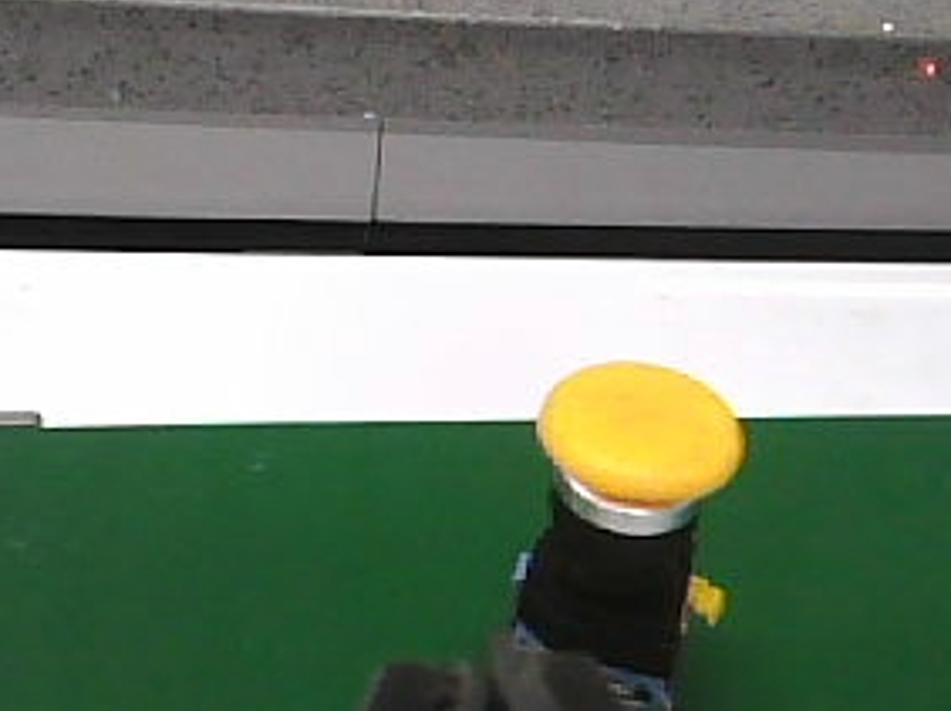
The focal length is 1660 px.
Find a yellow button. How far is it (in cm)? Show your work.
Position in the image: (632, 429)
Edge pixels: (547, 403), (736, 466)
Span in the image = √((736 − 547)² + (466 − 403)²) = 199 px
Actual span ≈ 3.7 cm
Distance from the camera = focal length × actual span / span in the image = 1660 × 3.7 / 199 = 30.9 cm
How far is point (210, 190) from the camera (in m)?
0.59
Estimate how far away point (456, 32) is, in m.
0.55
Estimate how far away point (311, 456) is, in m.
0.41
